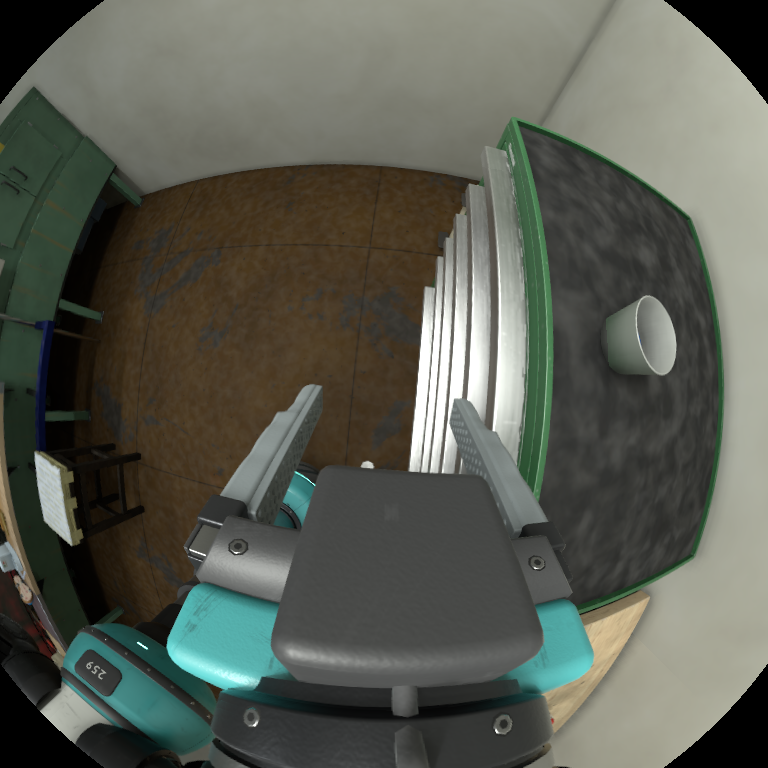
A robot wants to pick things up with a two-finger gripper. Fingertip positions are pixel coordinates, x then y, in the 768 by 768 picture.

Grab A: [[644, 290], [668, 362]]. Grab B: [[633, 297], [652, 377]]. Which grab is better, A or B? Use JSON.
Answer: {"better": "B", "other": "slips"}

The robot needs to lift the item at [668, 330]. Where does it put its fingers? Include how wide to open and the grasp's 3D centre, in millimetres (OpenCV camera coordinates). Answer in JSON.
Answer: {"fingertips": [[626, 298], [645, 381]], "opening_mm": 90, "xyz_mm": [268, -47, 216]}

